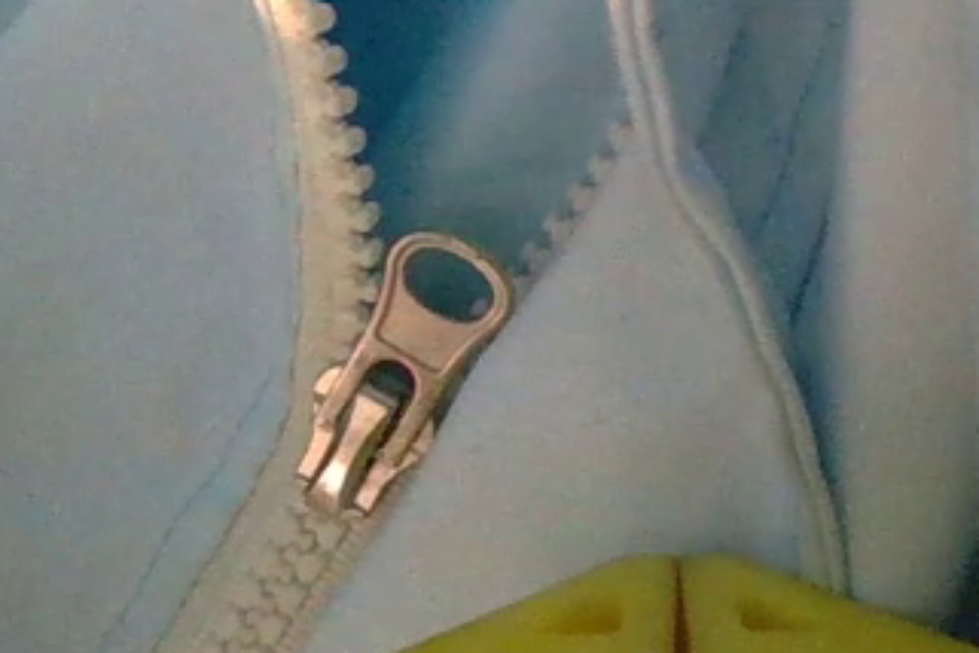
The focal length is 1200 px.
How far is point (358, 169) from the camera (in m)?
0.103
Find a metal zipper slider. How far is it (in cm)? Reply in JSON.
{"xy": [446, 306], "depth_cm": 10.3}
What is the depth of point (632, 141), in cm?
9.7
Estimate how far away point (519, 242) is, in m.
0.102
